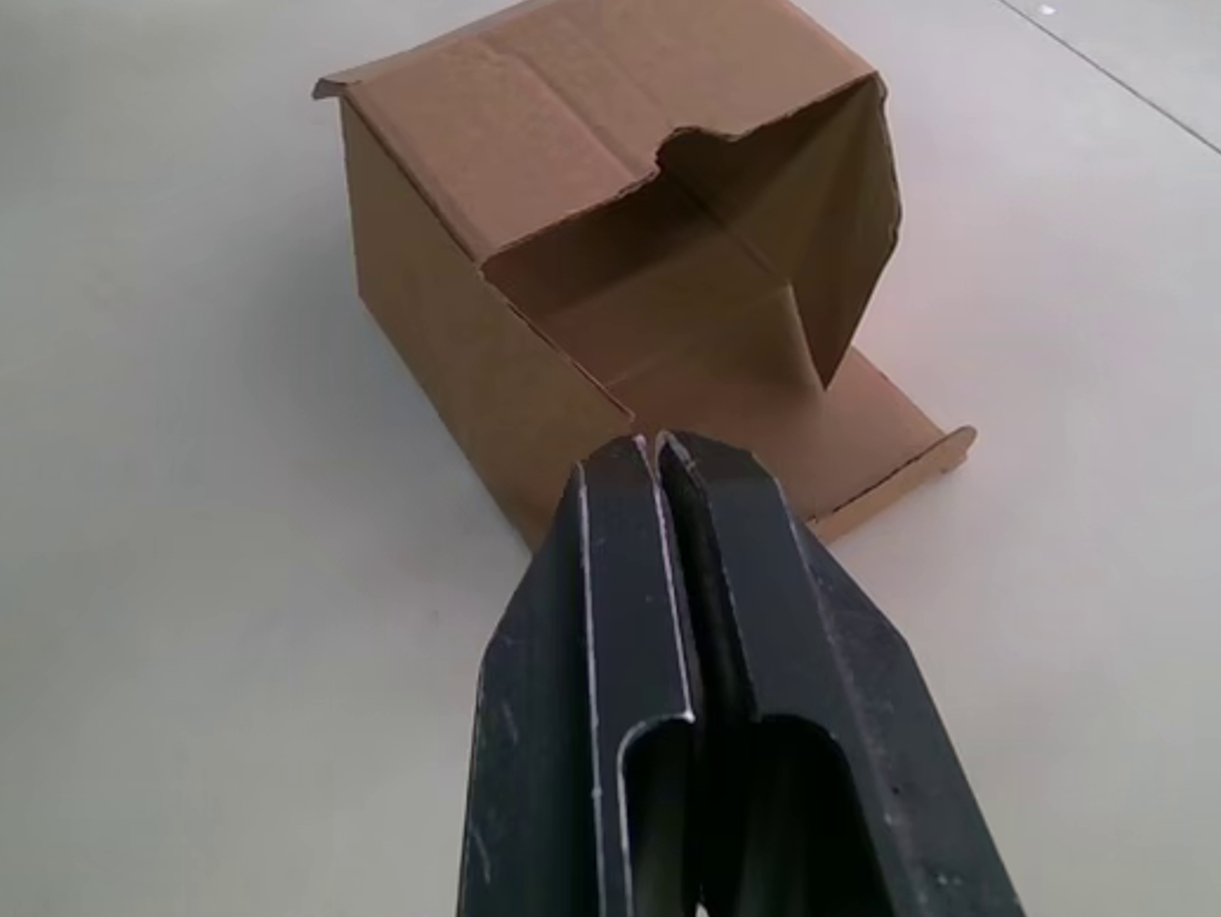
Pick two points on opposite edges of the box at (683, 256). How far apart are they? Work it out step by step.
True span ≈ 13.1 cm
Endpoints: (387, 333), (896, 201)
Span in pixels = √((896 - 387)² + (333 - 201)²) = 526 px
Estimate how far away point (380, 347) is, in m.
0.26
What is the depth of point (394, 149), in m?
0.20
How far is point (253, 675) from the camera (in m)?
0.21
